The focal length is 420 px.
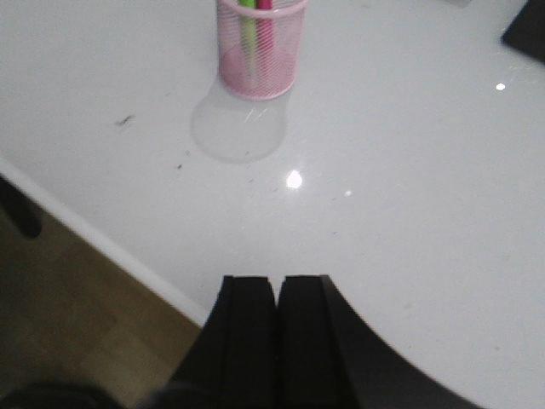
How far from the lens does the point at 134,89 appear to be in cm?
41.9

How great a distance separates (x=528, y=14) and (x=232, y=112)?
15.38 inches

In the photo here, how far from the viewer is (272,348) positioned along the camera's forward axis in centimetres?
8.7

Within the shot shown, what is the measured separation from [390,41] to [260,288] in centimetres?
44.1

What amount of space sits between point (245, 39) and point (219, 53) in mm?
51

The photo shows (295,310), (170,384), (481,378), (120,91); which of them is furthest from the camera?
(120,91)

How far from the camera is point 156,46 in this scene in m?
0.451

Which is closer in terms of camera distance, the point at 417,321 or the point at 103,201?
the point at 417,321

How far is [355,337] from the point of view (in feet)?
0.285

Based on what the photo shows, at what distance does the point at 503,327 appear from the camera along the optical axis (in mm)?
318

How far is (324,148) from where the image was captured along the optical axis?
39.5 centimetres

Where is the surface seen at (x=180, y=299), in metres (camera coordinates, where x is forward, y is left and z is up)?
(0.315, 0.067, -0.079)

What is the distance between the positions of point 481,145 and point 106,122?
0.358m

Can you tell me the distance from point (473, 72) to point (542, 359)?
29.5cm

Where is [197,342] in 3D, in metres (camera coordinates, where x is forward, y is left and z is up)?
(0.087, 0.015, -0.031)

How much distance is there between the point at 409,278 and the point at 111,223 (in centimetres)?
24.3

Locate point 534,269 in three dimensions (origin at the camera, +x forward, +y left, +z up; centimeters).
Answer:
(34.4, -21.5, -6.1)

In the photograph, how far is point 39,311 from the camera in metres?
1.085

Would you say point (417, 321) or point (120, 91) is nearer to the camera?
point (417, 321)

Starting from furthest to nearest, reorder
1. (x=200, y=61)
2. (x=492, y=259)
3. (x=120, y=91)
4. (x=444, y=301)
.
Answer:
(x=200, y=61)
(x=120, y=91)
(x=492, y=259)
(x=444, y=301)

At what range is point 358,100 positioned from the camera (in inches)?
16.90

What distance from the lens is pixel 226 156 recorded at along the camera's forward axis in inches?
15.12

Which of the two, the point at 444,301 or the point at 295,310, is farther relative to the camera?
the point at 444,301
